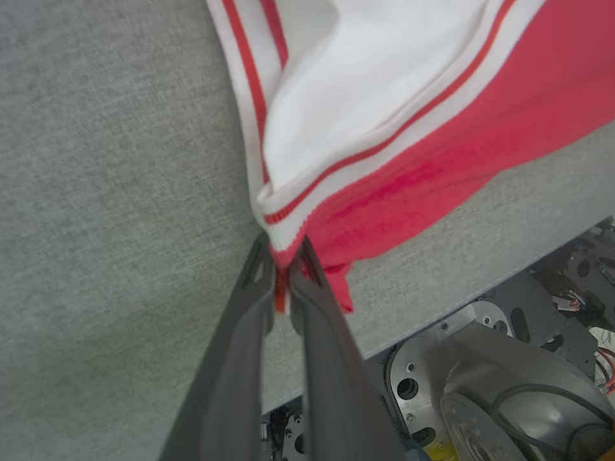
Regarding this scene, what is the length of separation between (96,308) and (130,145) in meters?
0.054

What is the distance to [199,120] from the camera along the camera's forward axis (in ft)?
0.302

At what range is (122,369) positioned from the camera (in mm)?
103

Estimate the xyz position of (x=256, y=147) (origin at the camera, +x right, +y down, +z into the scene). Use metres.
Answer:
(-0.016, -0.026, 0.097)

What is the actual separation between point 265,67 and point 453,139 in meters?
0.071

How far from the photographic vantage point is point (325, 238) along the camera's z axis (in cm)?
11.2

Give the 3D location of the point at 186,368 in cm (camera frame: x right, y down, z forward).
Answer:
(-4.4, 5.1, 11.2)

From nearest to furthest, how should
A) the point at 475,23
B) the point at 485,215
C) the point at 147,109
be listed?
the point at 147,109, the point at 475,23, the point at 485,215

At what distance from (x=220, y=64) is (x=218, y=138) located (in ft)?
0.072

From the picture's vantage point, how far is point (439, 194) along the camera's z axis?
0.127m

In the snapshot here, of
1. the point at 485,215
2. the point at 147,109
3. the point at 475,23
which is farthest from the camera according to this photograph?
the point at 485,215

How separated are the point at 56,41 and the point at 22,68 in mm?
12

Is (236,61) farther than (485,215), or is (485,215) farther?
(485,215)

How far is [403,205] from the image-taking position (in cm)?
12.1

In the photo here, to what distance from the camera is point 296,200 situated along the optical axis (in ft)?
0.308

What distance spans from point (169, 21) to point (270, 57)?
3.1cm

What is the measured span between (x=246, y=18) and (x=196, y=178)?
1.97 inches

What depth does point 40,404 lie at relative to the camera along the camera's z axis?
0.316 feet

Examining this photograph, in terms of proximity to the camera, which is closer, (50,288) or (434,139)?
(50,288)

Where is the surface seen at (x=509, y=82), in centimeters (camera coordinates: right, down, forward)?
(7.4, -5.5, 12.0)

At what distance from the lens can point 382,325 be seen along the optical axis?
14.2 cm

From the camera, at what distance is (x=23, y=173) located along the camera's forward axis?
0.258ft

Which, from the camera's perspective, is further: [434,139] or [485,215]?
[485,215]
